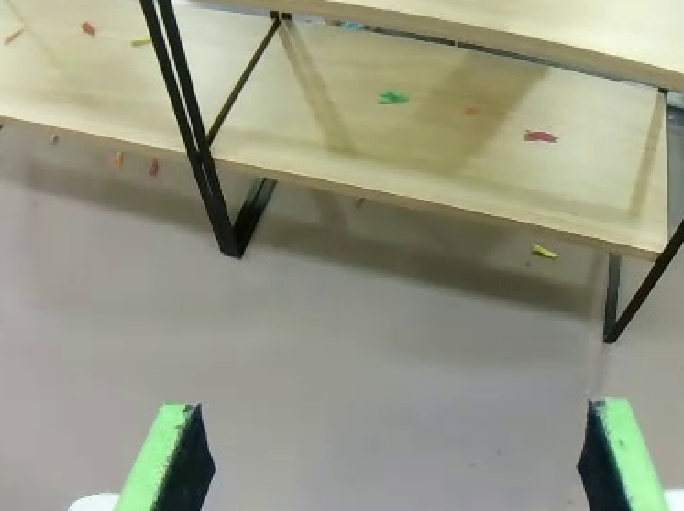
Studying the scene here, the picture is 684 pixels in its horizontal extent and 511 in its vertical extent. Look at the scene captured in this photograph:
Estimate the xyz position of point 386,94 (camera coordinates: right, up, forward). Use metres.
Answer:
(0.039, 0.147, 0.592)

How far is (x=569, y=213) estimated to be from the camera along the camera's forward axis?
0.514 m

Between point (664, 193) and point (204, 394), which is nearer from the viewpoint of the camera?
point (664, 193)

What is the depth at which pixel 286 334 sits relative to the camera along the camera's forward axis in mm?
648

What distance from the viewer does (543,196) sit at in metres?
0.524

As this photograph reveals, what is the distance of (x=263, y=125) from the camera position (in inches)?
22.78

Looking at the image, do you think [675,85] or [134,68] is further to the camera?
[134,68]

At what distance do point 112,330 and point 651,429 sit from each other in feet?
1.794

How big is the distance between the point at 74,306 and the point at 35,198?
171 millimetres

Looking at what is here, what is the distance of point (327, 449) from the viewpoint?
0.586 metres

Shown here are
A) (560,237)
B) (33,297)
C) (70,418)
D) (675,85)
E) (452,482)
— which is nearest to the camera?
(675,85)

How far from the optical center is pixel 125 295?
678 mm

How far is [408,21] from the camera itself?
385mm

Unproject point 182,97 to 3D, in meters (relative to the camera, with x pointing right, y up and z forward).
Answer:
(-0.127, 0.124, 0.504)

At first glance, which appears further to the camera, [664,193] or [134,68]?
[134,68]

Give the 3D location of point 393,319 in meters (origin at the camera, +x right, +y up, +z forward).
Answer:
(0.050, -0.063, 0.650)

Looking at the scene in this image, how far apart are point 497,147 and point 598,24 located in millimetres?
188

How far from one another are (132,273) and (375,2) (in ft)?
1.404

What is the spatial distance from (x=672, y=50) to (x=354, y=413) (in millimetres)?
412

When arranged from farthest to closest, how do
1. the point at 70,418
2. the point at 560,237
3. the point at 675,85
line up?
1. the point at 70,418
2. the point at 560,237
3. the point at 675,85

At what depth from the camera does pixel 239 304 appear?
66.7 cm

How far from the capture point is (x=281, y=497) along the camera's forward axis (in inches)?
22.22

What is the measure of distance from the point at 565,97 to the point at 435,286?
0.749 ft
